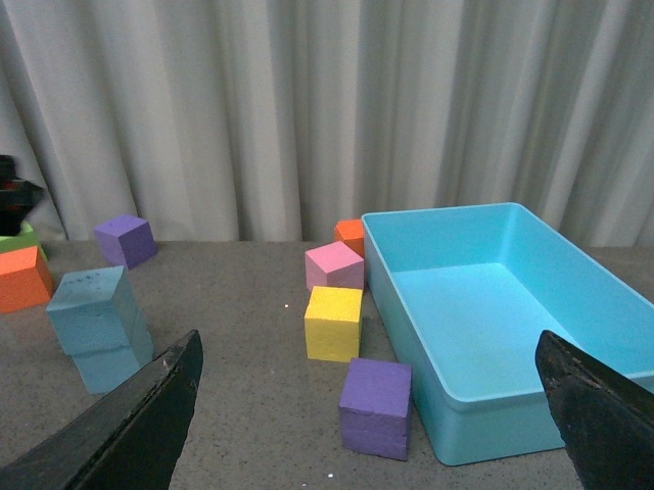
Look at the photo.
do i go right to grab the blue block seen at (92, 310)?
No.
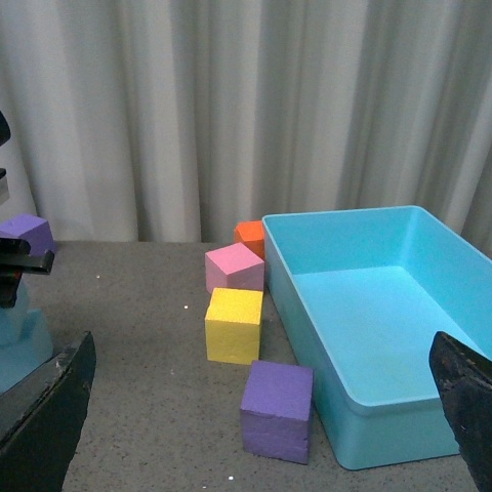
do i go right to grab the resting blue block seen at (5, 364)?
No.
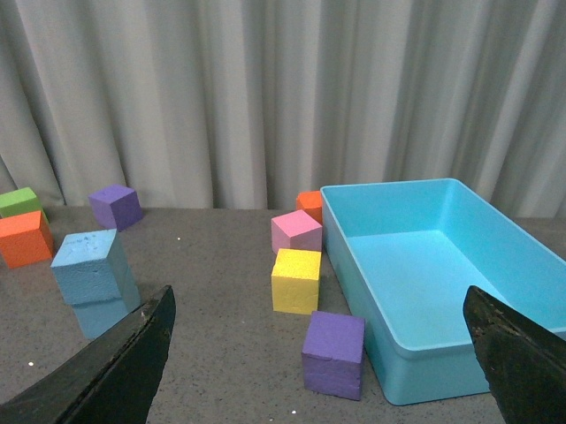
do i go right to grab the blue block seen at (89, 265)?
No.
